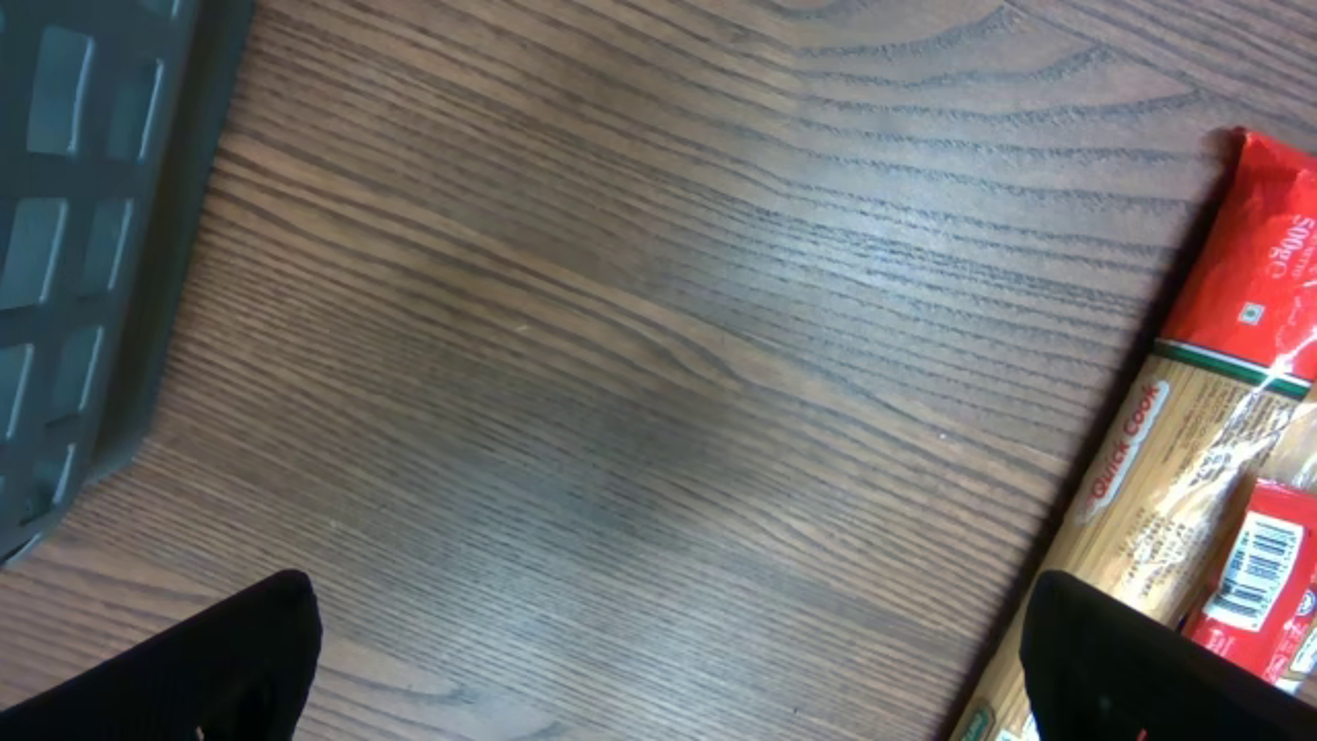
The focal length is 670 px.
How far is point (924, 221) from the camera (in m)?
0.211
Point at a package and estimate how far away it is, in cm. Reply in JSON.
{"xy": [1223, 381], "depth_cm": 19.6}
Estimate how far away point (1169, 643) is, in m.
0.070
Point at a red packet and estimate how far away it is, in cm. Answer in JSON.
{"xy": [1250, 624], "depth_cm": 18.8}
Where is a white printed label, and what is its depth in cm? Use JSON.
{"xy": [1264, 554], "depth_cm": 18.5}
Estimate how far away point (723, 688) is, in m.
0.247
